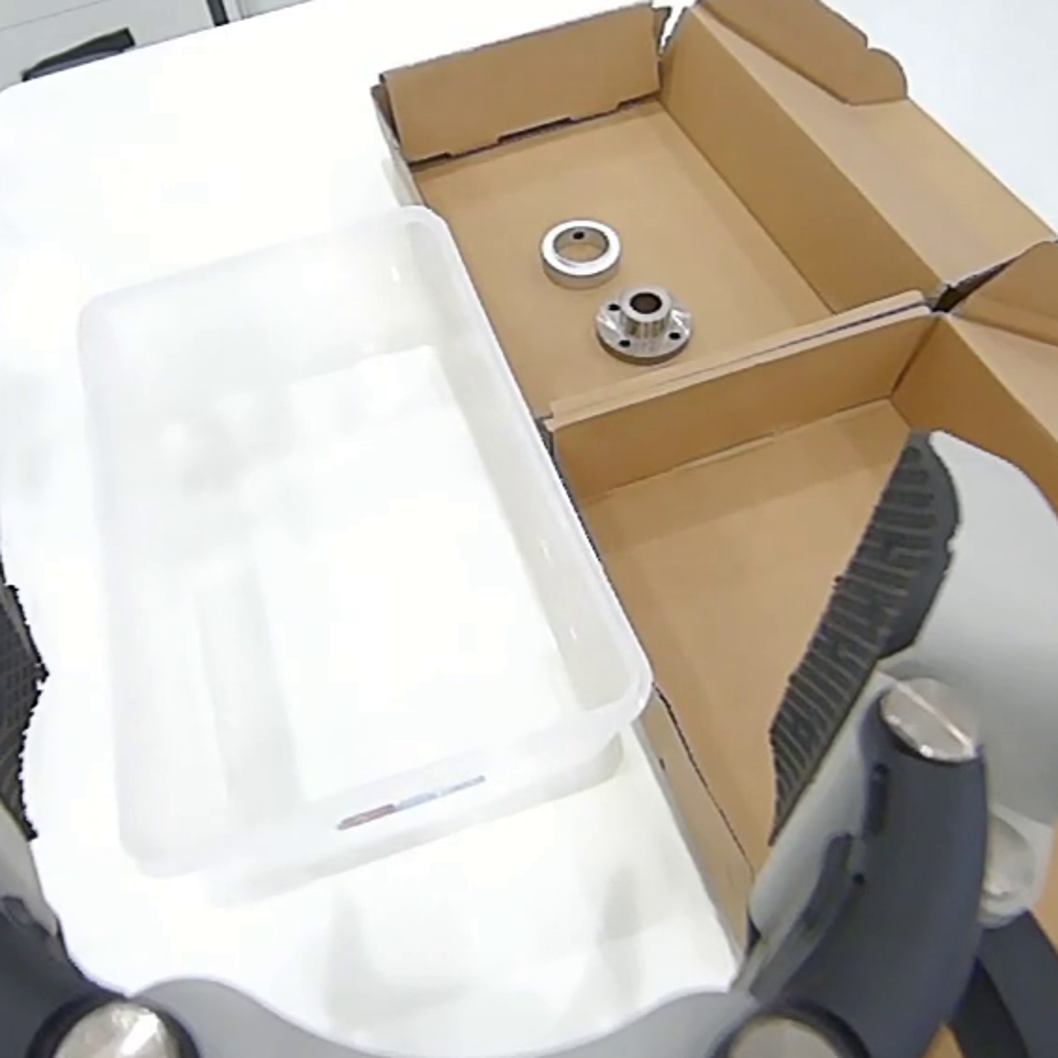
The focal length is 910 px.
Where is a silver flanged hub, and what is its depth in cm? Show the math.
Location: (645, 320)
Endpoints: (597, 323), (690, 323)
Size in the image = 690 - 597 = 93 px
True size ≈ 5.5 cm
Depth = focal length * true size / size in the image = 910 * 5.5 / 93 = 53.8 cm
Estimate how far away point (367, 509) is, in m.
0.494
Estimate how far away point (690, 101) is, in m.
0.642
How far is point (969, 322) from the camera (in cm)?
45.5
